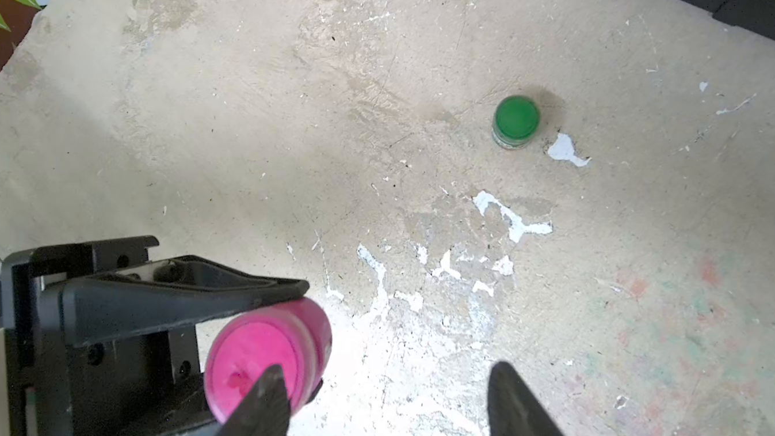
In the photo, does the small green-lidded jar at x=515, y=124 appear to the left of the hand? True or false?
false

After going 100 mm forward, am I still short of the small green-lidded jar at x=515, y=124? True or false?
true

